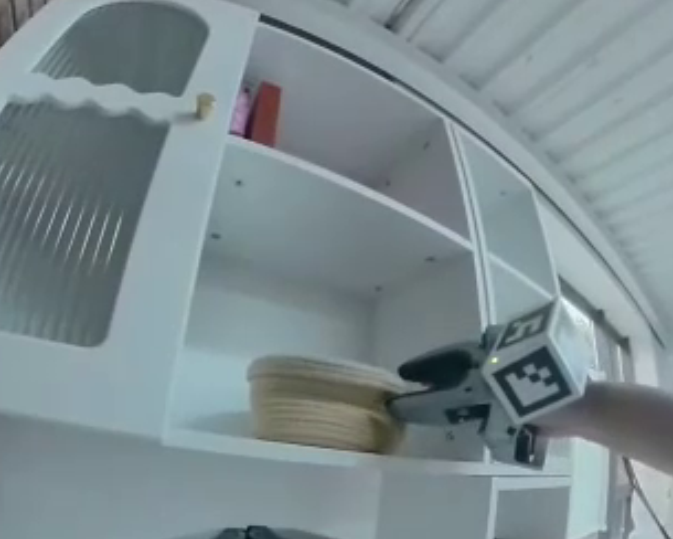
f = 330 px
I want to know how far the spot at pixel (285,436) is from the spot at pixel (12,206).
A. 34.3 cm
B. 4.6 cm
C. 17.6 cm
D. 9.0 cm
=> A.
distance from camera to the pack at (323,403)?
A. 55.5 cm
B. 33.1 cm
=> B.
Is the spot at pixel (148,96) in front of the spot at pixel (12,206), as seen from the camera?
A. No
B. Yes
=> A.
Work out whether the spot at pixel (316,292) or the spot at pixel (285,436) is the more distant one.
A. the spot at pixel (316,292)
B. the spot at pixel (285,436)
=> A.
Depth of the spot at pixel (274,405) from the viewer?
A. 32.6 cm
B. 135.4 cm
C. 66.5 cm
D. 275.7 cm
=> A.
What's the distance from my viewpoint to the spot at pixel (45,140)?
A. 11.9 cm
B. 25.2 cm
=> B.
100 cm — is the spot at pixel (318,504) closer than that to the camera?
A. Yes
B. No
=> A.
